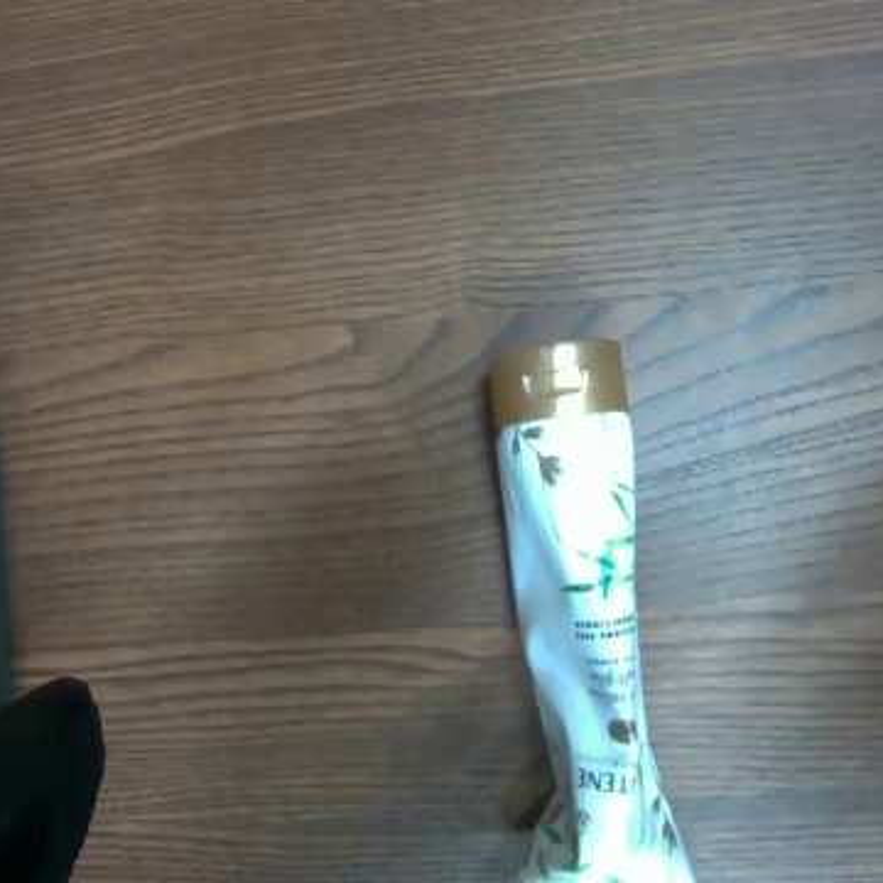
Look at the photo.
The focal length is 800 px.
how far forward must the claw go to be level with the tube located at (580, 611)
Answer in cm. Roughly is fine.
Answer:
14 cm.
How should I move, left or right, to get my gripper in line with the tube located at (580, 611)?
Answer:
Right.
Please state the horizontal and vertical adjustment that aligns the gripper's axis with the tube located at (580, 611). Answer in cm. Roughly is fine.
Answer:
Right by 3 cm; down by 9 cm.
